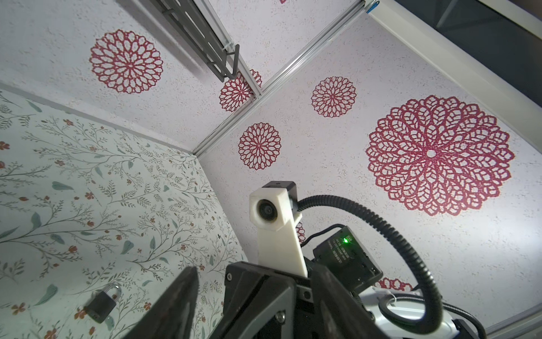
Q: What is the Euclidean distance from the gripper fingertips to the small dark padlock?
A: about 35.0 centimetres
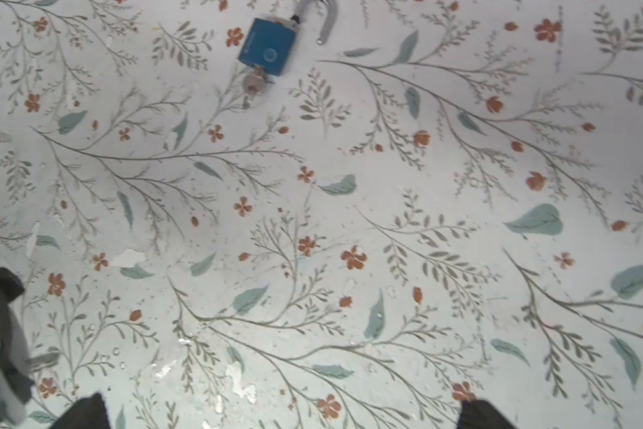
Q: What is the Euclidean distance from the gripper fingertips to the padlock?
A: about 28.3 centimetres
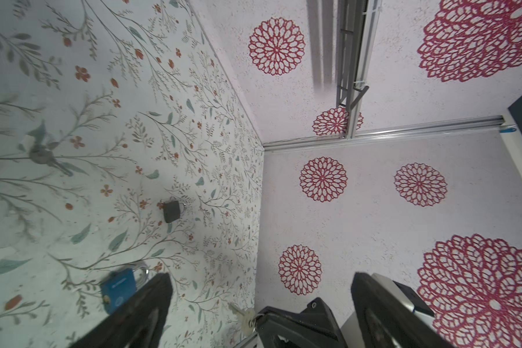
Q: What is the Euclidean distance from the gripper fingertips to the small dark padlock?
A: about 30.1 centimetres
